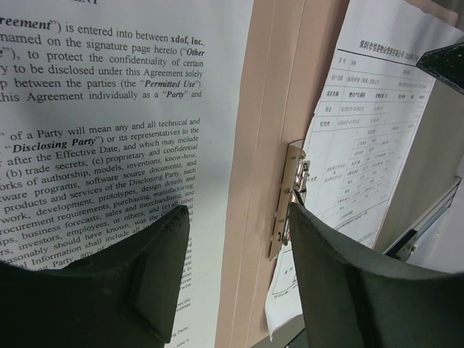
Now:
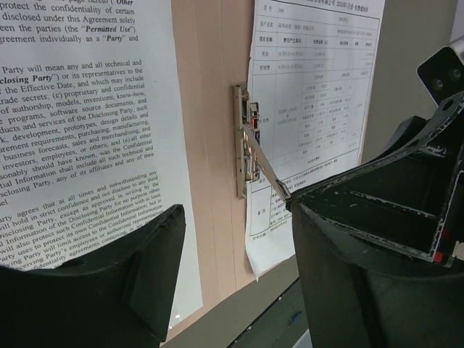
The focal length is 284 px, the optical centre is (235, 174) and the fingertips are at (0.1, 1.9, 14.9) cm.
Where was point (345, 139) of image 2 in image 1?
[379, 192]
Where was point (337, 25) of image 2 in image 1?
[400, 78]
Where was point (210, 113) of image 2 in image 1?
[261, 174]
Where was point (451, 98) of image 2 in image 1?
out of view
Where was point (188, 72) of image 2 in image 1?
[246, 130]
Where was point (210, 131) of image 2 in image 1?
[256, 193]
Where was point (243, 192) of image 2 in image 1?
[276, 254]
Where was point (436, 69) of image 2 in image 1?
out of view
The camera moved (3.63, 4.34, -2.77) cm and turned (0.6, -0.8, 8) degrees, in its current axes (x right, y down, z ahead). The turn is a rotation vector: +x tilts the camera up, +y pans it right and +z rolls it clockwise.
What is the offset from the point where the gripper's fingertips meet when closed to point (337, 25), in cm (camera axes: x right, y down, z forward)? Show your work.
Match in image 1: (400, 78)
Lens distortion: small
Corrected for the turn = (400, 78) rotated by (-0.6, 0.8, -8) degrees = (390, 58)
Shift in x = 390 - 337 = 53 px
Pixels from centre = 390 - 235 = 155 px
Depth = (focal length × move right - pixels from centre × move ahead) / shift = (284 × 3.63 - 155 × (-2.77)) / 53 = (1030.92 - (-429.35)) / 53 = 1460.27 / 53 = 27.6 cm
Right of the camera ≈ 10.0 cm
Down from the camera ≈ -14.7 cm
Offset = (right, down, depth) - fingertips = (10.0, -14.7, 27.6) - (0.1, 1.9, 14.9) = (9.9, -16.6, 12.7) cm
Would closing now pinch that exact spot? no
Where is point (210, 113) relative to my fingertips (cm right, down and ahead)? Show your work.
Match in image 1: (261, 174)
Lens distortion: small
Corrected for the turn = (261, 174) rotated by (-0.6, 0.8, -8) degrees = (265, 173)
Shift in y = 173 - 113 = 60 px
Pixels from centre = 173 - 174 = -1 px
Depth = (focal length × move down - pixels from centre × move ahead) / shift = (284 × 4.34 - (-1) × (-2.77)) / 60 = (1232.56 - 2.77) / 60 = 1229.79 / 60 = 20.5 cm
Right of the camera = (x - centre x) × depth / focal length = (210 - 235) × 20.5 / 284 = -1.8 cm
Down from the camera = (y - centre y) × depth / focal length = (113 - 174) × 20.5 / 284 = -4.4 cm
Offset = (right, down, depth) - fingertips = (-1.8, -4.4, 20.5) - (0.1, 1.9, 14.9) = (-1.9, -6.3, 5.6) cm
Would closing now pinch that exact spot? no
